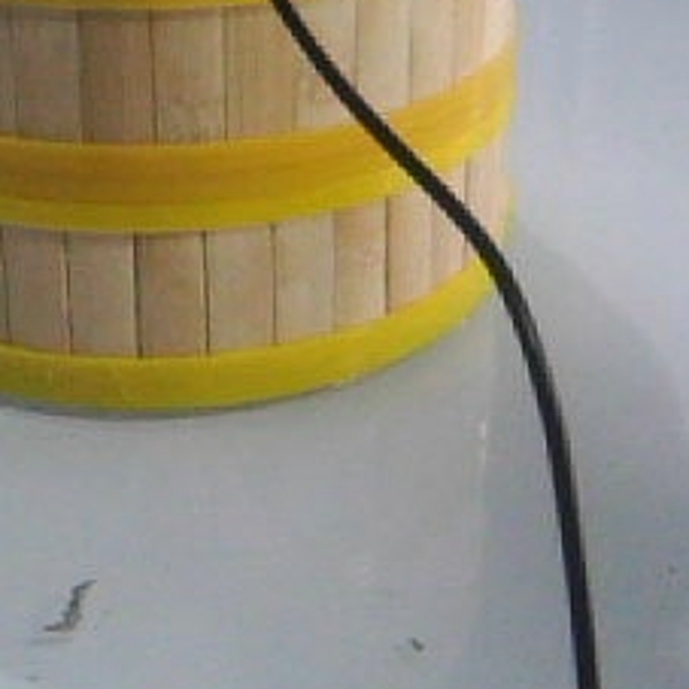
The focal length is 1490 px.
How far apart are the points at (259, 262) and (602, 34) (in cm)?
33.2
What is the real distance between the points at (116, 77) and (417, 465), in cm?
12.6
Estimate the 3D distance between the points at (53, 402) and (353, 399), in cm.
8.2
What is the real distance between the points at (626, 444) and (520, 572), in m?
0.061
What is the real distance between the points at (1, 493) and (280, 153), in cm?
11.1
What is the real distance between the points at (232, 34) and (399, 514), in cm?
12.5
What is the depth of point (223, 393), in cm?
39.9
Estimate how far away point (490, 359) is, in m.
0.430
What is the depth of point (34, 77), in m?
0.370
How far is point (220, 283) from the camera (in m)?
0.389
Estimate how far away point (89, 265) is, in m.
0.386
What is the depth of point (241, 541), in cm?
36.0
